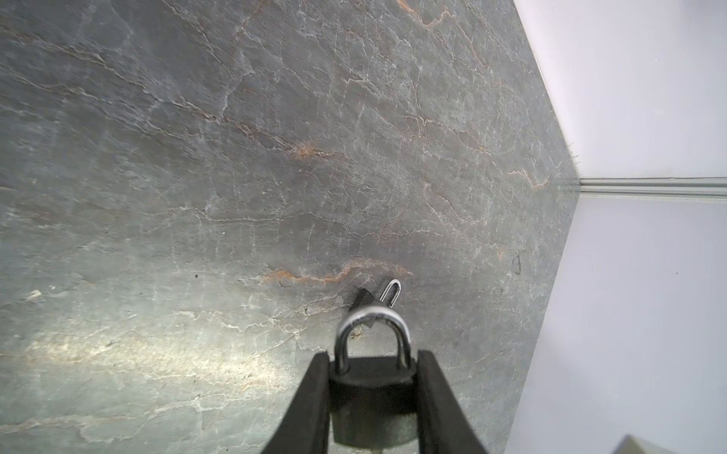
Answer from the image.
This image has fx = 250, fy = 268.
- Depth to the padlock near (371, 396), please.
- 7.8 cm
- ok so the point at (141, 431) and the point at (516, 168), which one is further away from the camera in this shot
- the point at (516, 168)
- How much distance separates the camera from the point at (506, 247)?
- 45.4 cm
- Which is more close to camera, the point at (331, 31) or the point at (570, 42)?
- the point at (331, 31)
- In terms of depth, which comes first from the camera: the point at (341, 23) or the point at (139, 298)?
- the point at (139, 298)
